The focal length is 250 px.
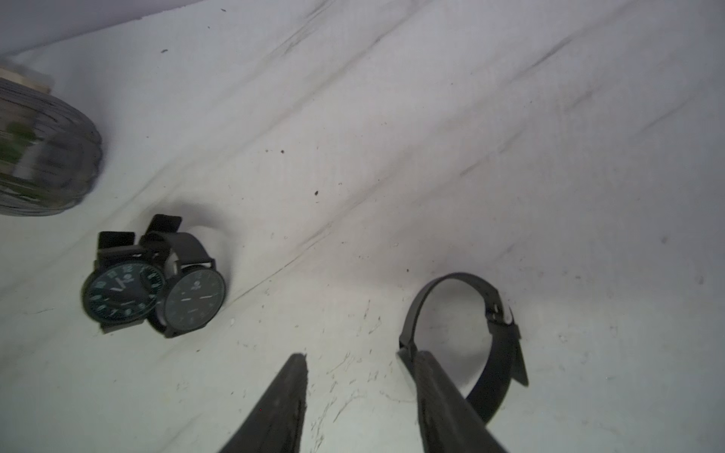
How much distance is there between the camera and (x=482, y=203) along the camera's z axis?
0.16 metres

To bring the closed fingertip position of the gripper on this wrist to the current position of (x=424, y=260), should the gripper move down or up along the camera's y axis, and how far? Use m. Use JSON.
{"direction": "up", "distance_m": 0.027}

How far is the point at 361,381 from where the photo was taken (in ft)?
0.52

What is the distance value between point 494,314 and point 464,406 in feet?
0.31

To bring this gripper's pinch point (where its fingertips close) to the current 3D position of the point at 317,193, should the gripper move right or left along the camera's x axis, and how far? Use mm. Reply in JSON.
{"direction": "left", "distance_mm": 30}

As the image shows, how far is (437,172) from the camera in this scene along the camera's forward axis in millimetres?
171

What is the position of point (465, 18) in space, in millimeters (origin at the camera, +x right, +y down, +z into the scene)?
(78, -137, 185)

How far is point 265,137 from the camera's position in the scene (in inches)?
8.04

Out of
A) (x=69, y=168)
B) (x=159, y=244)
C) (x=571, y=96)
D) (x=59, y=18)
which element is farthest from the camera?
(x=59, y=18)

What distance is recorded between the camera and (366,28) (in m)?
0.20

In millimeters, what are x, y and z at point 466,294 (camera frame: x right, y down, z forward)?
(66, 42, 155)

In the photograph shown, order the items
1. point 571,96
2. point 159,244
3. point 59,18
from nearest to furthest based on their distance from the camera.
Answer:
point 571,96
point 159,244
point 59,18

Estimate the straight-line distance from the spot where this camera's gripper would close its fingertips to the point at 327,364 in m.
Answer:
0.08

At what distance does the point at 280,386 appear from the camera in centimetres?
7.6

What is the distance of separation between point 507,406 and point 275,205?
18.7cm

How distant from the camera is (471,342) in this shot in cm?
15.0

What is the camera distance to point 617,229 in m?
0.14

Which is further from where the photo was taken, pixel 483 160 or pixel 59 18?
pixel 59 18

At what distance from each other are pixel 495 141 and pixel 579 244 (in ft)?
0.24

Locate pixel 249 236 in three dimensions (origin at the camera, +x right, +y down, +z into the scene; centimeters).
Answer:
(-8.2, 1.1, 19.3)

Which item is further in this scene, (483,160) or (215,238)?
(215,238)

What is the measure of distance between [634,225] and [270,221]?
22.6cm

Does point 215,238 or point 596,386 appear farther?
point 215,238

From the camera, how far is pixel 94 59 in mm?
264

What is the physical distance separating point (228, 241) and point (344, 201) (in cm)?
9.5

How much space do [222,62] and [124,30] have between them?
0.443ft

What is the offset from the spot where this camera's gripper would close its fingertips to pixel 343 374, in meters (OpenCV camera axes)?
(-0.010, 0.041, 0.067)
